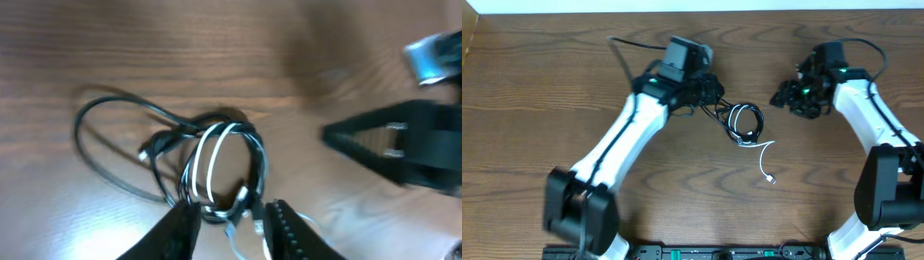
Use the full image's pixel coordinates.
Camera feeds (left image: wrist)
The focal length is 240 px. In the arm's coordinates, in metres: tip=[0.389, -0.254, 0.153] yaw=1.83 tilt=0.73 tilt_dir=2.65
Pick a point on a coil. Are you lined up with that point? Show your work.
Coil: pixel (216, 163)
Spot straight below the gripper: (146, 172)
Gap right in the image: about 0.076 m
Gap up in the image: about 0.007 m
Image right, in the arm's axes = (cos(yaw), sin(yaw)) = (cos(1.83), sin(1.83)) = (-0.256, 0.967)
Image up, in the arm's axes = (-sin(yaw), cos(yaw)) = (-0.967, -0.256)
Move = gap right * image right + gap up * image up = 0.076 * (-0.256, 0.967) + 0.007 * (-0.967, -0.256) = (-0.026, 0.072) m
Target = tip + move = (0.389, -0.254) + (-0.026, 0.072) = (0.363, -0.182) m
Length of the move = sqrt((-0.026)^2 + 0.072^2) = 0.077 m
Lined up (within 0.02 m)? 0.077 >= 0.02, so no
